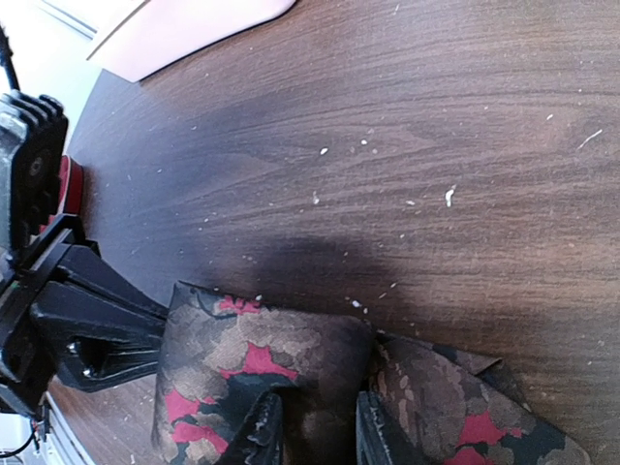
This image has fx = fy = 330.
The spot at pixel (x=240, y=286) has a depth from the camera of 16cm.
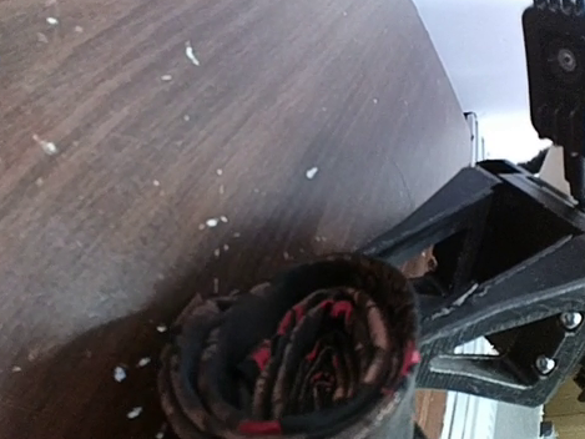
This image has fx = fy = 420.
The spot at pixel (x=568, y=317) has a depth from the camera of 11cm.
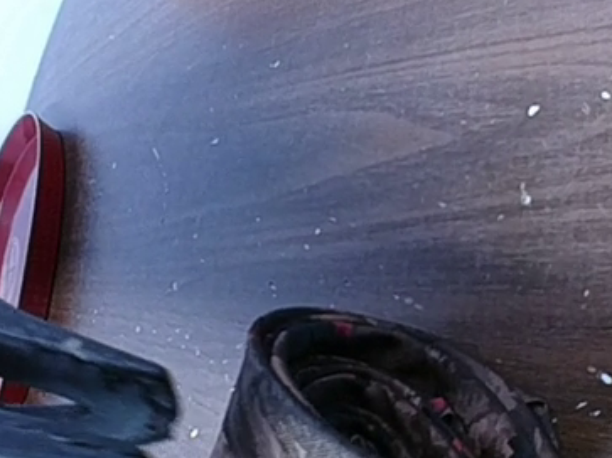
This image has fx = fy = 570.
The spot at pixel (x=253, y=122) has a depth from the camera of 25cm.
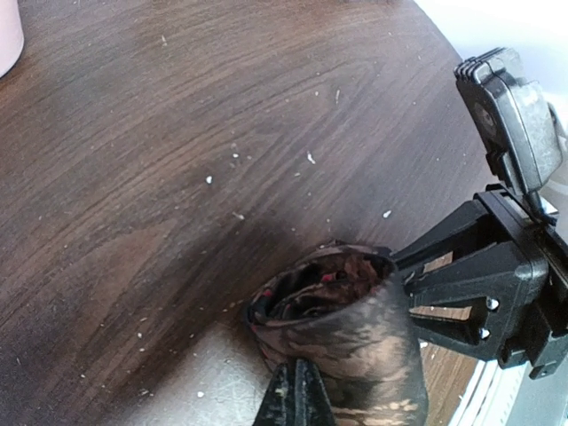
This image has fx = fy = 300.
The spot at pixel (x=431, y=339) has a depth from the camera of 13cm.
